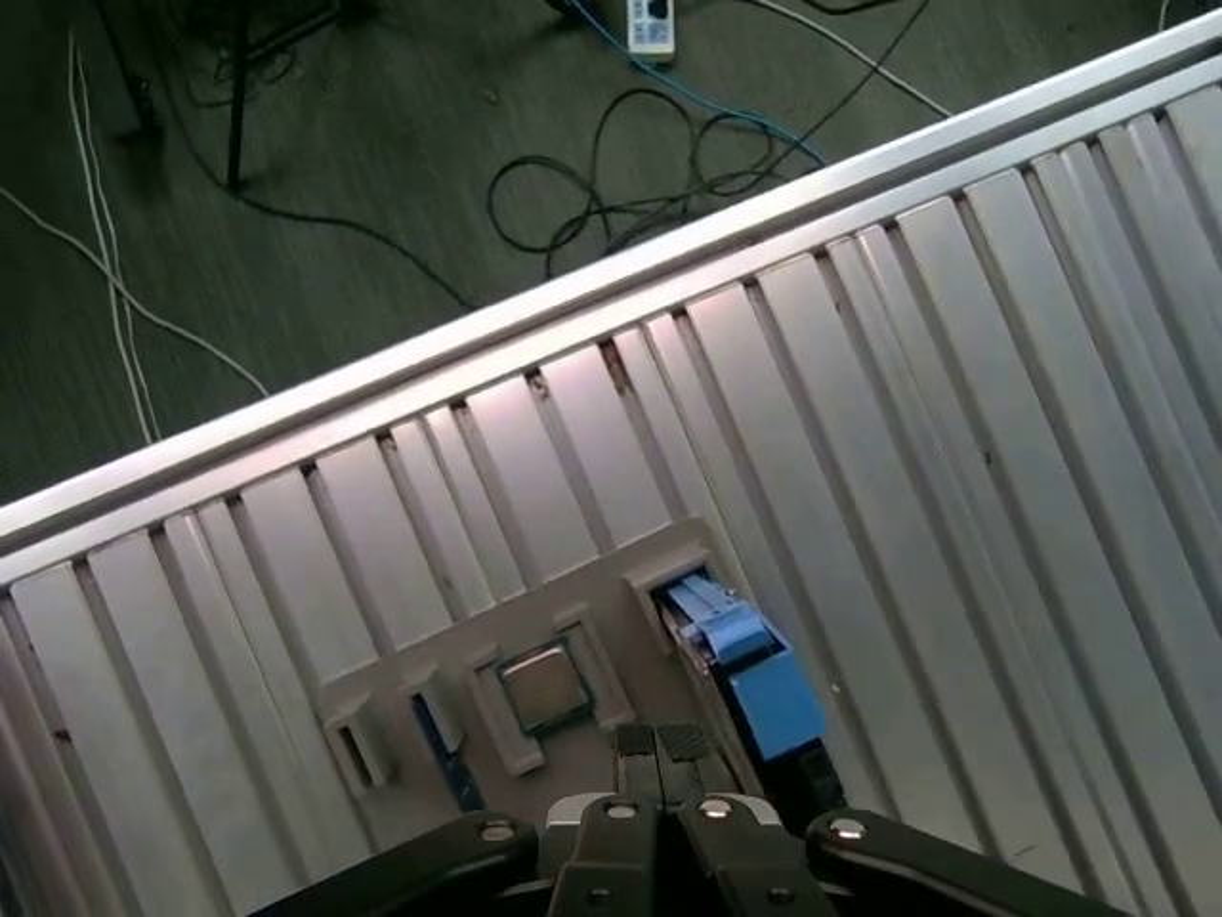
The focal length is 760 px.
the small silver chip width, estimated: 3.4 centimeters
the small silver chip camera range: 35.4 centimeters
